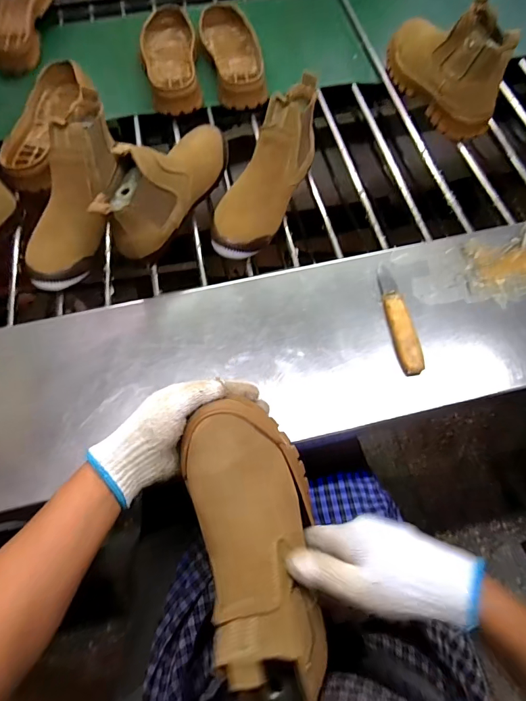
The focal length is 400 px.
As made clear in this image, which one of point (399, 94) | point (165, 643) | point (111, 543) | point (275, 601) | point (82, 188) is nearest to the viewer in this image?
point (275, 601)

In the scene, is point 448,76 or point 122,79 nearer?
point 448,76

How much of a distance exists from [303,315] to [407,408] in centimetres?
17.7

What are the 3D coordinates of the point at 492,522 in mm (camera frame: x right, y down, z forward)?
(620, 465, 1080)

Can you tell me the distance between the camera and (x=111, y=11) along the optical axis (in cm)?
91.5

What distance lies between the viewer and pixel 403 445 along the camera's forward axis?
117.5cm

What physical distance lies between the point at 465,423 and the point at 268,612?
1.08 meters

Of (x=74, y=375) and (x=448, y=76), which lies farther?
(x=448, y=76)

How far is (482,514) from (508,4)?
1216mm

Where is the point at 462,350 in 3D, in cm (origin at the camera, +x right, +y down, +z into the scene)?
(25.3, 0.0, 50.6)

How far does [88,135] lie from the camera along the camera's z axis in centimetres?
57.8

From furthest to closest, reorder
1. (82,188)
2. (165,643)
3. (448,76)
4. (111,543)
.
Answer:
1. (111,543)
2. (448,76)
3. (82,188)
4. (165,643)

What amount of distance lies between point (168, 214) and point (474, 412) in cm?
107.6

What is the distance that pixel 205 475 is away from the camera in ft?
1.25

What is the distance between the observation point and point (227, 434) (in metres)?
0.39

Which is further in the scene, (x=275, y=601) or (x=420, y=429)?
(x=420, y=429)

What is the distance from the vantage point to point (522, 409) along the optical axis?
1.17m

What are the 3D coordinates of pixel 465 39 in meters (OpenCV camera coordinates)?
(0.325, -0.500, 0.642)

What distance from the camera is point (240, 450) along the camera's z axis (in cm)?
38.0

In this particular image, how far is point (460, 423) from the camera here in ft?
3.90

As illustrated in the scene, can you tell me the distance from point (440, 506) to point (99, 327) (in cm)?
102.4

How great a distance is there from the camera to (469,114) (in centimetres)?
69.0

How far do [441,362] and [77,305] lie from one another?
0.72 m
